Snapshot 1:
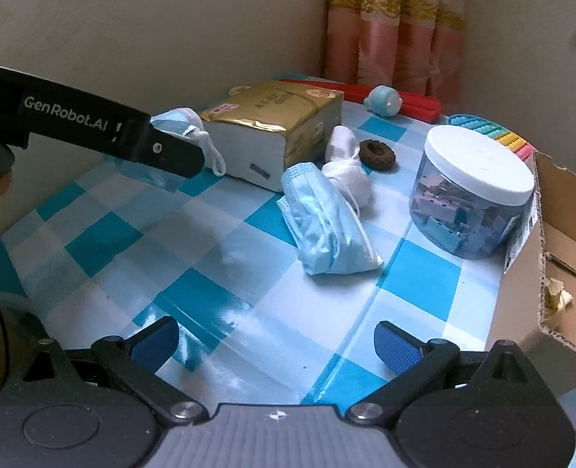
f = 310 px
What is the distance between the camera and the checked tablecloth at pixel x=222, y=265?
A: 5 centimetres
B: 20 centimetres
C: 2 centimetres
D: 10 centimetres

B

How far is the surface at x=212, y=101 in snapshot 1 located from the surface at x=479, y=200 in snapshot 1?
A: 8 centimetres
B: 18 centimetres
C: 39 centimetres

C

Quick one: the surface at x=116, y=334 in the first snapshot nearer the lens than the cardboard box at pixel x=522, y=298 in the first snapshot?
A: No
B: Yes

A

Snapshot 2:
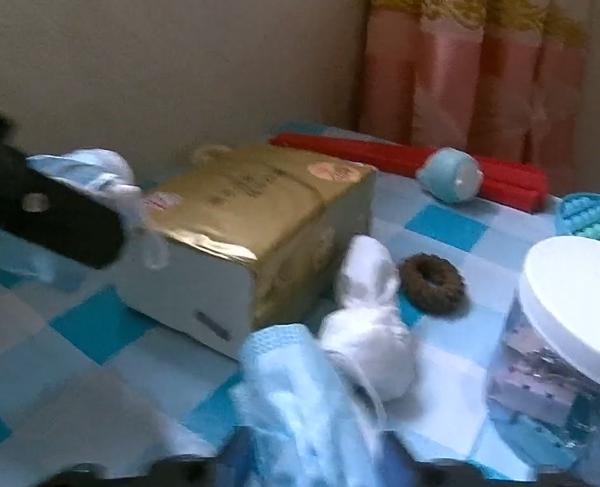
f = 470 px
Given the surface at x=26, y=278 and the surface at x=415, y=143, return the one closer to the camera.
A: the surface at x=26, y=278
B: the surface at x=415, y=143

A

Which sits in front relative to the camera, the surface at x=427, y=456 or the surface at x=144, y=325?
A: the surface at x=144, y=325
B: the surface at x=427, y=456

B

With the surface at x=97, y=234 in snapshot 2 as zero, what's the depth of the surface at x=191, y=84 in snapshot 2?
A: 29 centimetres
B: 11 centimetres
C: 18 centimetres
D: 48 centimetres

A

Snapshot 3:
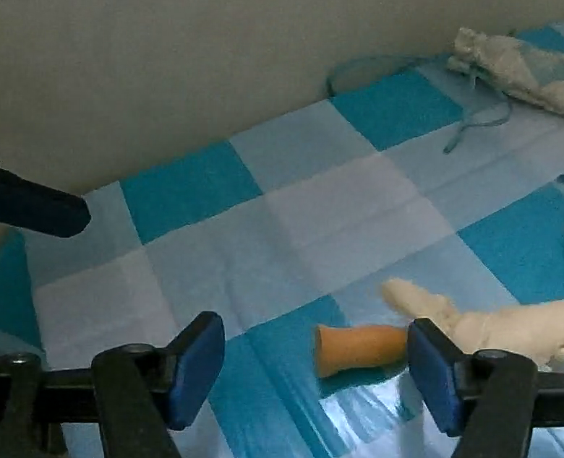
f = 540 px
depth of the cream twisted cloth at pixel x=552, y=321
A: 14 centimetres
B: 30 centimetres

A

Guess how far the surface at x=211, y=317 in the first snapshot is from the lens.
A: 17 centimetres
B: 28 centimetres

A

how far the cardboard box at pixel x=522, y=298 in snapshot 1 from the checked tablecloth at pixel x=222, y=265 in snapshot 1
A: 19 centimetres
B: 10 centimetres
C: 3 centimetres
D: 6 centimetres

A

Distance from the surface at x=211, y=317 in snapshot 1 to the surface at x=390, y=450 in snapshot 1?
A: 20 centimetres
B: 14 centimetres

B

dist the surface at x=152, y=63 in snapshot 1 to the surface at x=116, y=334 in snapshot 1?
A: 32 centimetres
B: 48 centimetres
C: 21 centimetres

A

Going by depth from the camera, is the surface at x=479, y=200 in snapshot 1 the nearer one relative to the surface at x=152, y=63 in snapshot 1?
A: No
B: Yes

B

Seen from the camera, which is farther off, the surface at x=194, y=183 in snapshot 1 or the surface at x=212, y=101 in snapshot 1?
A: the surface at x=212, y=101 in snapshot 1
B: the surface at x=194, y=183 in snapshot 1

A

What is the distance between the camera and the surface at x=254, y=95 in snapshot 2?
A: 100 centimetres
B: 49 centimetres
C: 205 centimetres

B

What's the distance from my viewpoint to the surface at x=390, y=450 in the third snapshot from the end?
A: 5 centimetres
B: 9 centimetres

A

